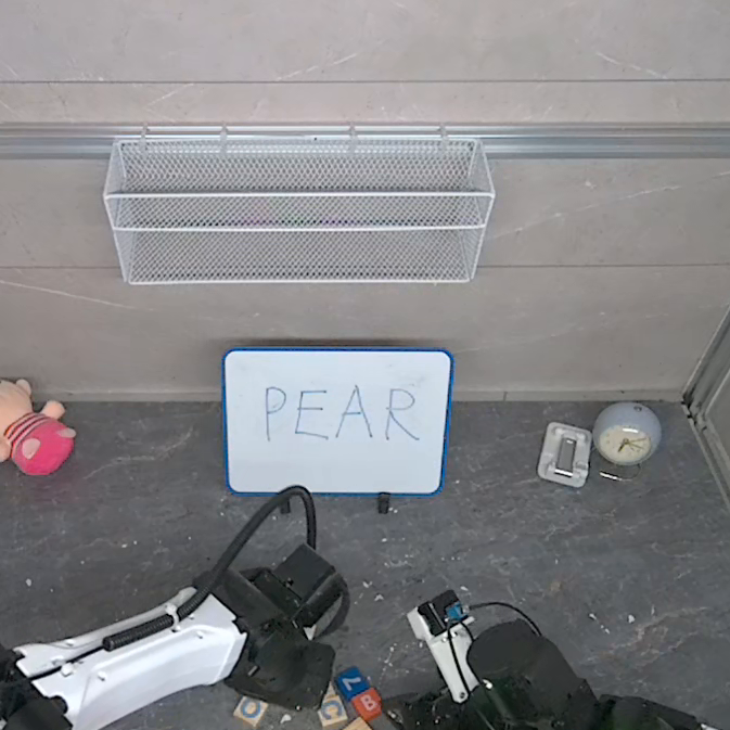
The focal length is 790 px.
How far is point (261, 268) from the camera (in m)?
0.974
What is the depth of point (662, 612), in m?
1.004
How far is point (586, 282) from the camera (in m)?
1.107
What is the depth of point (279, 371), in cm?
101.7
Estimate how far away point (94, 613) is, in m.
0.998
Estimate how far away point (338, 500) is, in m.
1.111
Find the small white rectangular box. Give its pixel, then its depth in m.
(564, 455), 1.144 m
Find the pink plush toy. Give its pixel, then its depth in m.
(3, 414), 1.121 m
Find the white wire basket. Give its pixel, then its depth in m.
(414, 215), 0.904 m
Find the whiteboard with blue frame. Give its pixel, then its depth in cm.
(348, 420), 104.8 cm
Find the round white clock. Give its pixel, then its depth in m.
(627, 433), 1.095 m
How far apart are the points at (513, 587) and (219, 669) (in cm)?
53.7
